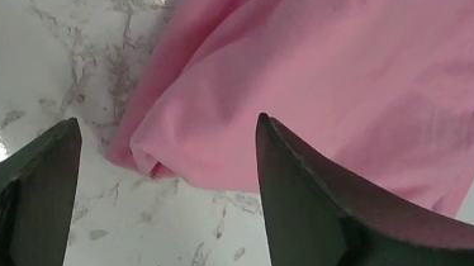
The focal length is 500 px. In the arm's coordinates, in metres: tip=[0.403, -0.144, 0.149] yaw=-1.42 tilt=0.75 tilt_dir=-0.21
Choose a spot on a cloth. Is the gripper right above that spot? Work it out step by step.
Cloth: pixel (342, 12)
Going straight down, the gripper lands at: (91, 59)
Gap right in the picture: about 0.111 m
Gap up in the picture: about 0.028 m
Picture right, in the arm's axes = (cos(yaw), sin(yaw)) = (cos(-1.42), sin(-1.42)) = (0.150, -0.989)
Picture up, in the arm's axes = (-sin(yaw), cos(yaw)) = (0.989, 0.150)
Move = gap right * picture right + gap up * picture up = 0.111 * (0.150, -0.989) + 0.028 * (0.989, 0.150) = (0.044, -0.106) m
New position = tip + move = (0.403, -0.144) + (0.044, -0.106) = (0.447, -0.250) m
Length of the move = sqrt(0.044^2 + (-0.106)^2) = 0.115 m
Lined up (within 0.02 m)? 0.115 >= 0.02, so no
